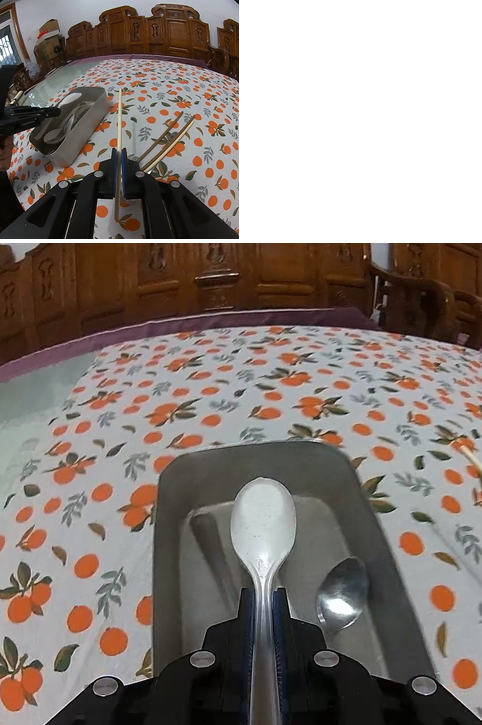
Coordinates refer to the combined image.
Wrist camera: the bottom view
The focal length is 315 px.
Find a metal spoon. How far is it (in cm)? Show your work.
Pixel: (341, 593)
Edges: (324, 577), (361, 614)
Apparent span = sqrt((361 - 324)**2 + (614 - 577)**2) = 52 px
Actual span ~ 3.1 cm
Distance from the camera = focal length * actual span / apparent span = 315 * 3.1 / 52 = 18.8 cm
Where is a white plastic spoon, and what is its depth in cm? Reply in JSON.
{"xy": [263, 523], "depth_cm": 14.8}
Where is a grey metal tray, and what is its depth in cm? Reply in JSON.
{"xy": [376, 530], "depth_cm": 16.8}
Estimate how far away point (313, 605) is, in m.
0.19
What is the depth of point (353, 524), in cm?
20.0
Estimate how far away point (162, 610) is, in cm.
14.5
